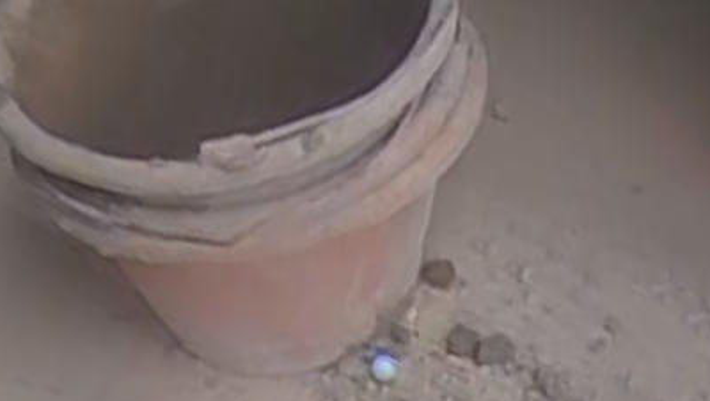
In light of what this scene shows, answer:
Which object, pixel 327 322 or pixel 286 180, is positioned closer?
pixel 286 180

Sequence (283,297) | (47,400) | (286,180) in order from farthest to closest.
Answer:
(47,400) > (283,297) > (286,180)

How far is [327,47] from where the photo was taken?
2.548ft

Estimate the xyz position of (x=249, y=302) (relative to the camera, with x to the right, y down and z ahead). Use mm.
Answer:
(-56, 55, 706)

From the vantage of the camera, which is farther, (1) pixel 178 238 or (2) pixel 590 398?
(2) pixel 590 398

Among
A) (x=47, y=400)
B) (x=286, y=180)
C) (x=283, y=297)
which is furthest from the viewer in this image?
(x=47, y=400)

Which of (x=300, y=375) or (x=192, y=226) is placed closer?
(x=192, y=226)

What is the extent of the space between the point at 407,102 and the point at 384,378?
191 millimetres

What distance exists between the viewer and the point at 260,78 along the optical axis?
80.6cm

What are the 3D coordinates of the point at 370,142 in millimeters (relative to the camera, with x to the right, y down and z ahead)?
(7, -28, 627)

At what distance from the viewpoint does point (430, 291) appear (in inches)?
31.52

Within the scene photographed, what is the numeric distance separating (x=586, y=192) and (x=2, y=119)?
0.408m

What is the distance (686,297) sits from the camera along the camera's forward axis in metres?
0.768

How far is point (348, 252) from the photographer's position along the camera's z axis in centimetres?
67.7

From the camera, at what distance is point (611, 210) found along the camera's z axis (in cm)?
86.7

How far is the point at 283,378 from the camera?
2.509ft

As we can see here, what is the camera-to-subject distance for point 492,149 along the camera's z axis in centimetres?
93.9

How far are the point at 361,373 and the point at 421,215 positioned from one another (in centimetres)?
9.8

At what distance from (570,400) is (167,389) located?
23.8cm

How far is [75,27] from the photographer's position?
0.746 metres

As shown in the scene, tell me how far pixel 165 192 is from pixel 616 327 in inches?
11.51

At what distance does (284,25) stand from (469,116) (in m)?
0.175

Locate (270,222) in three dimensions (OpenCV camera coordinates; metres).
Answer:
(-0.039, 0.010, 0.618)
